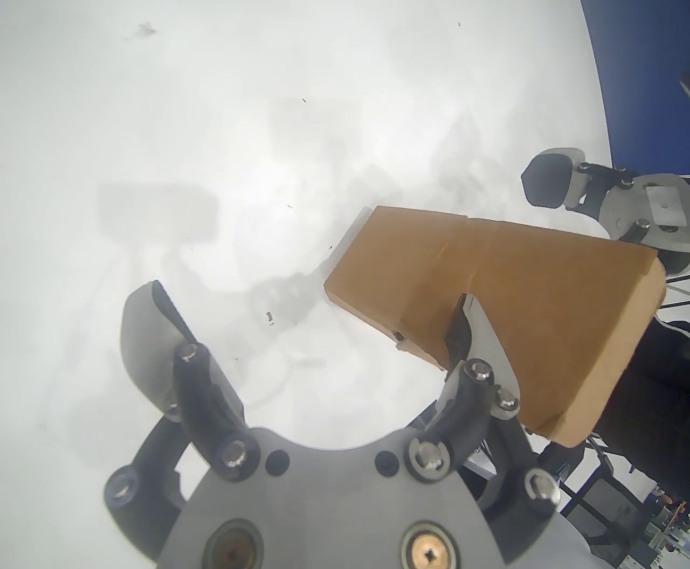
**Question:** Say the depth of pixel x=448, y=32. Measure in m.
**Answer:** 0.218 m

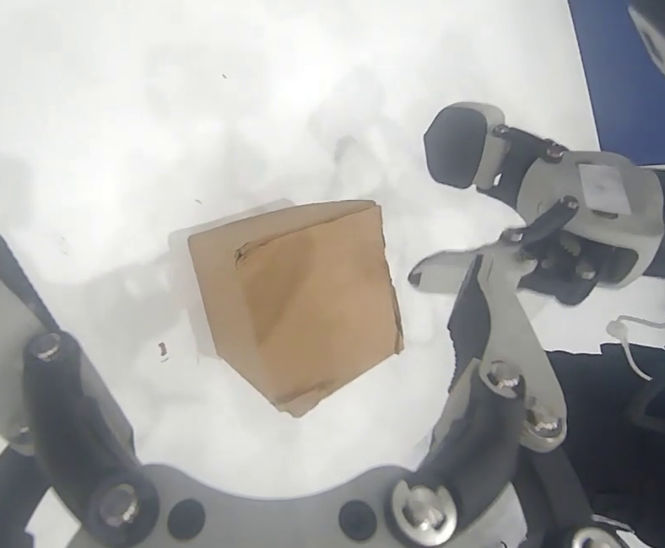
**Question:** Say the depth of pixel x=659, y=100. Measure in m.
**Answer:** 0.524 m

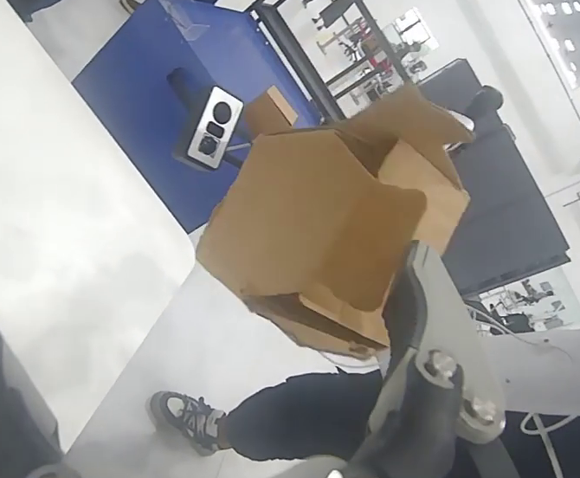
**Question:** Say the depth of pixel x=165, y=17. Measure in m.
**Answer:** 0.698 m

